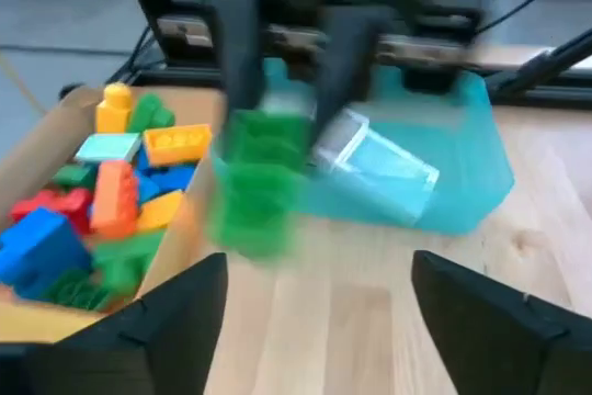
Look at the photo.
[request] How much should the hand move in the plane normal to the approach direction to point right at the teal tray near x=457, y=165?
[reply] right: 6.7 inches, down: 1.4 inches
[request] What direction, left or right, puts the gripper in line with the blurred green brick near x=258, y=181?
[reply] left
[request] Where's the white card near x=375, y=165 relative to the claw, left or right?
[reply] right
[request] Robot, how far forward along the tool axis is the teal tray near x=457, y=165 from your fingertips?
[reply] ~10.5 inches
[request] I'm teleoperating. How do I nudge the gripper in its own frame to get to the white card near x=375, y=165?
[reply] right: 2.9 inches, down: 1.0 inches, forward: 8.9 inches
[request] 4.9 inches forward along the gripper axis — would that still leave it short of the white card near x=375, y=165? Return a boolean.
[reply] true
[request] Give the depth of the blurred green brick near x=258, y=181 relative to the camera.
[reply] ~5.1 inches
